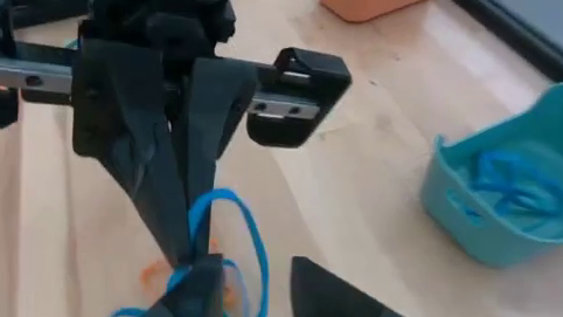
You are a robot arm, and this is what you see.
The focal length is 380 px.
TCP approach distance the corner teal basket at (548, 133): 228 millimeters
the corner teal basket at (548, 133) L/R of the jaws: Right
